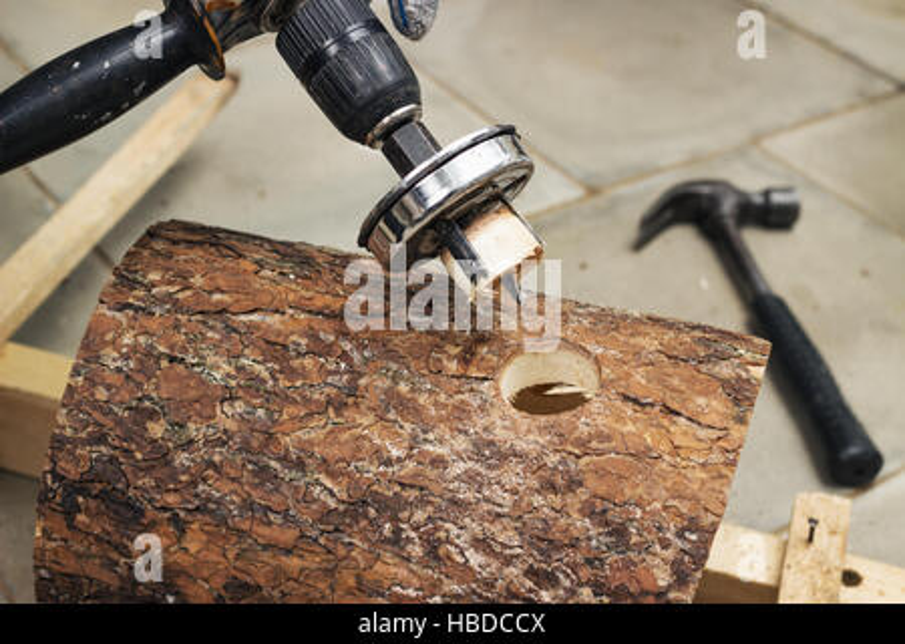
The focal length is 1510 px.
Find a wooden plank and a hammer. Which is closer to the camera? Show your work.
Wooden plank: at (815, 550), depth ≈ 94.6 cm
Hammer: at (773, 310), depth ≈ 120.8 cm
Comparison: 94.6 < 120.8
Answer: wooden plank
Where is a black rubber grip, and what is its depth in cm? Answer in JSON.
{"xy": [819, 395], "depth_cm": 114.2}
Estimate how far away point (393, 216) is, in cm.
77.1
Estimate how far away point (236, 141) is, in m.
1.416
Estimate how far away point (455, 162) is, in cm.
75.9
